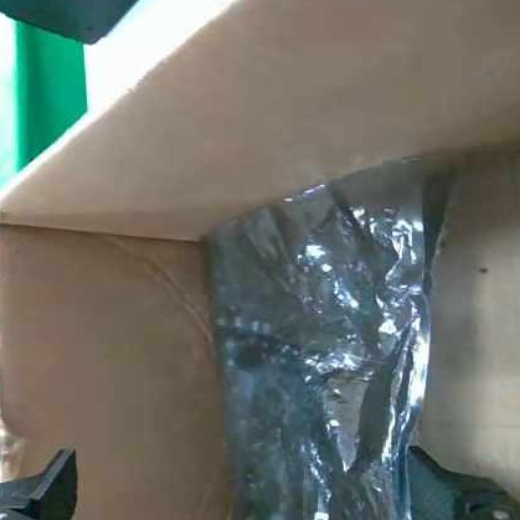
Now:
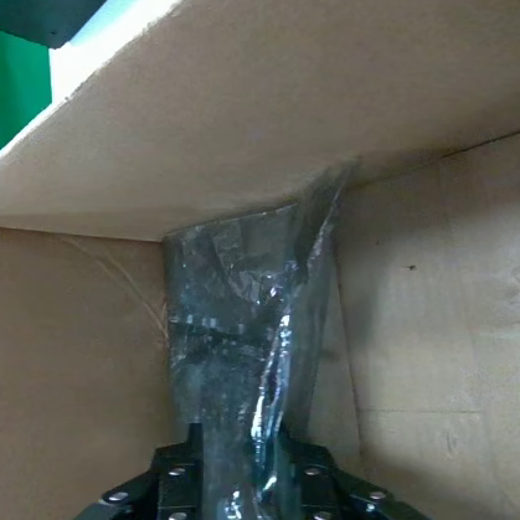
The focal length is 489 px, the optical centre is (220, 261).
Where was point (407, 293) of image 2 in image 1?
[478, 298]
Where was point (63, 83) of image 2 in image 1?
[99, 80]
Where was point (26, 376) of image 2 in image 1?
[71, 382]
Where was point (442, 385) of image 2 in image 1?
[519, 399]
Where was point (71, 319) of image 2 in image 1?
[115, 322]
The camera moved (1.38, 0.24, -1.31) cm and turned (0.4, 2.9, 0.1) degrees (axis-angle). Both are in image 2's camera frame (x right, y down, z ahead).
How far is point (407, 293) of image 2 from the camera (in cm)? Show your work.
Match in image 1: (478, 298)
Lens distortion: small
Corrected for the turn = (478, 298) rotated by (-0.4, -2.9, -0.1) degrees = (447, 300)
Shift in x = 447 - 407 = 40 px
Pixels from centre = 447 - 220 = 227 px
Depth = (focal length * move right - pixels from centre * move ahead) / shift = (489 * 1.38 - 227 * (-1.31)) / 40 = (674.82 - (-297.37)) / 40 = 972.19 / 40 = 24.3 cm
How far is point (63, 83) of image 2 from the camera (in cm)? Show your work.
Match in image 1: (99, 80)
Lens distortion: small
Corrected for the turn = (99, 80) rotated by (-0.4, -2.9, -0.1) degrees = (72, 82)
Shift in x = 72 - 63 = 9 px, too small to triangulate
Depth by eye: about 50.7 cm
